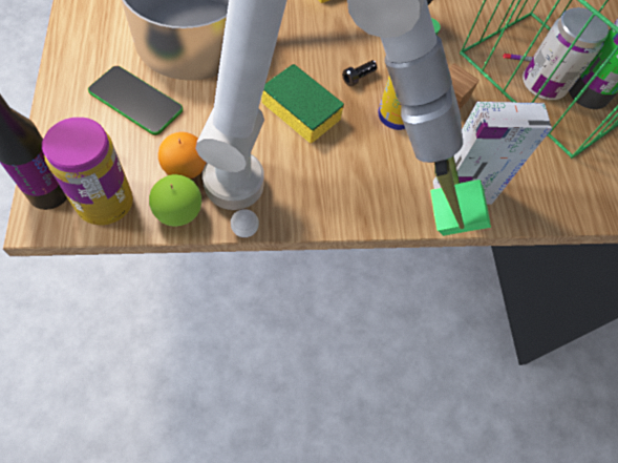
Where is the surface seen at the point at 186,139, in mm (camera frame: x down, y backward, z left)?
(-132, -775, 175)

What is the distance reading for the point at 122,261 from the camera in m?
1.71

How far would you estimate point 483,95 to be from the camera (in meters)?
0.95

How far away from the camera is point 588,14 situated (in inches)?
33.83

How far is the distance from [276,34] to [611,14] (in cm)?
86.2

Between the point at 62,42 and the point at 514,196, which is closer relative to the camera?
the point at 514,196

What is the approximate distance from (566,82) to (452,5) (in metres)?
0.27

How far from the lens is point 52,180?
2.410 ft

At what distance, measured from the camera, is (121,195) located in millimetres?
739

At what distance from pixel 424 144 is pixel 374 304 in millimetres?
1192

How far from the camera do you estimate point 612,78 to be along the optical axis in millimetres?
886

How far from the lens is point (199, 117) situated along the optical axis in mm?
872

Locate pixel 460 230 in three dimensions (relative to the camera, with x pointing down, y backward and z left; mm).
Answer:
(-1, -701, -195)

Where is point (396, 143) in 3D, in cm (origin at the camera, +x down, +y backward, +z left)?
(-14.4, -88.4, -14.2)

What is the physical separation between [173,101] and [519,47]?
63.7 centimetres

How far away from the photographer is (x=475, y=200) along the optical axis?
0.68 metres

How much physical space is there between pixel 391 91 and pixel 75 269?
1252 mm

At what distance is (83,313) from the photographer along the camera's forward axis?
5.341ft

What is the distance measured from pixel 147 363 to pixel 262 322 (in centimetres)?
35.5
